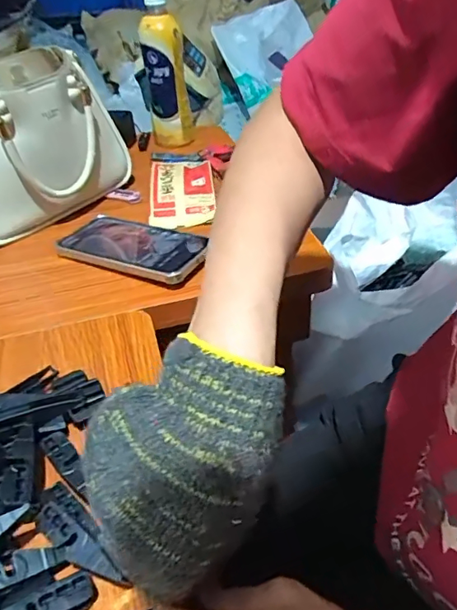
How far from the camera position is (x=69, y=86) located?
56.2 cm

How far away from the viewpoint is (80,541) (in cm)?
28.1

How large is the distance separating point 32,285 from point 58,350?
0.12 m

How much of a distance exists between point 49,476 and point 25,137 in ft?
1.20

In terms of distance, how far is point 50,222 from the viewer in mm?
607

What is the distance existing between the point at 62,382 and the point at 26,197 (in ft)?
0.92

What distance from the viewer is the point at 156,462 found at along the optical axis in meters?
0.22

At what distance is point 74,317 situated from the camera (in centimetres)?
47.4

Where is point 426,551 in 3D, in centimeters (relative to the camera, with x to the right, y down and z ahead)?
(10.0, 12.4, 24.3)

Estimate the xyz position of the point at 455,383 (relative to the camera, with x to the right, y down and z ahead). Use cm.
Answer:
(10.1, 3.5, 21.3)

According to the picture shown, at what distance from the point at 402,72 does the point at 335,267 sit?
0.30 m

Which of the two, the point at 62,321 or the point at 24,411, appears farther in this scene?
the point at 62,321

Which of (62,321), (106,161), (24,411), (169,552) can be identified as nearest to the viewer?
(169,552)

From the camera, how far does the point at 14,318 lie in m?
0.48

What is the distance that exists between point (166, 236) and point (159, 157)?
23.9 cm

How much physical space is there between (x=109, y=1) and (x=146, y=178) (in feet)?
6.16

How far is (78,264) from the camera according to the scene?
53.8 cm

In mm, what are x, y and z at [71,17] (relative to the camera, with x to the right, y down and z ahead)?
(-663, -1218, 2123)

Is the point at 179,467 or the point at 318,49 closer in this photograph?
the point at 179,467

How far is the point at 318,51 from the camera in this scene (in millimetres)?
278

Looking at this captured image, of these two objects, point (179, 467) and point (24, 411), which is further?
point (24, 411)

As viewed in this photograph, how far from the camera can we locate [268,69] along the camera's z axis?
1735mm

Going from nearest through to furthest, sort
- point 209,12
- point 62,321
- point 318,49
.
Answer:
point 318,49 → point 62,321 → point 209,12
